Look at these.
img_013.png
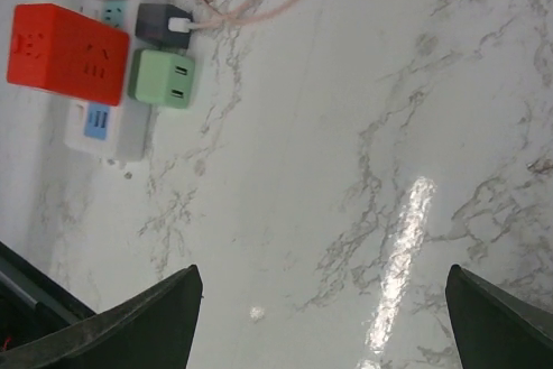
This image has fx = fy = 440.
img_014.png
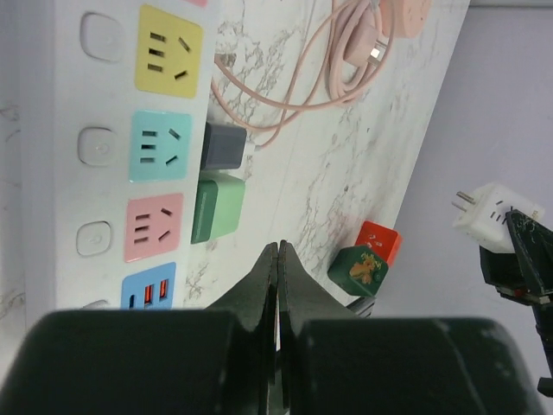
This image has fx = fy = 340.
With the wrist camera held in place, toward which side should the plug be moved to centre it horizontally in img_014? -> Left.
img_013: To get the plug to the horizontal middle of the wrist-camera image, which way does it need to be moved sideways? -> Right.
